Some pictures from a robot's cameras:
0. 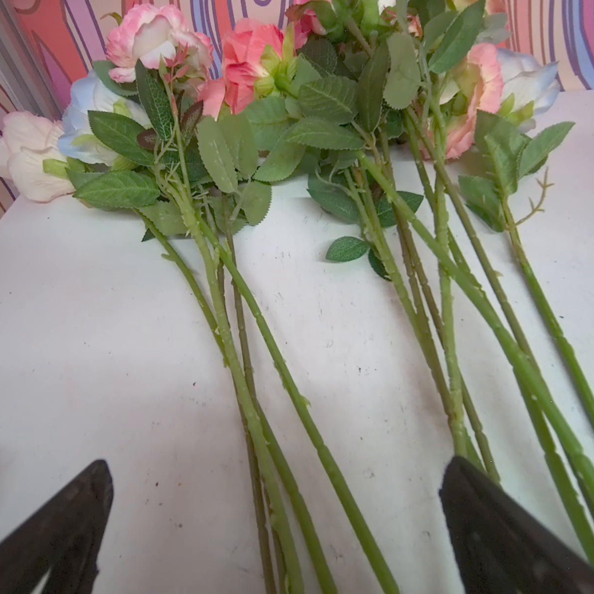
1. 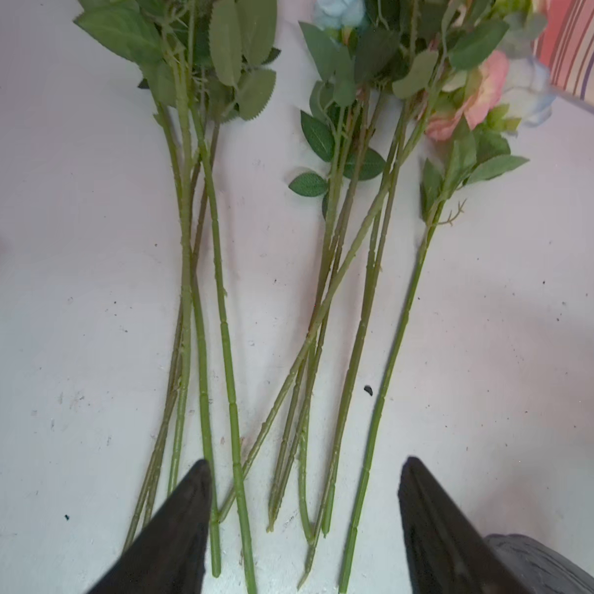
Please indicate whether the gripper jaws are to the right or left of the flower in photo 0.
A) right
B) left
A
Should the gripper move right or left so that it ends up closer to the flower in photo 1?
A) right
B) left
A
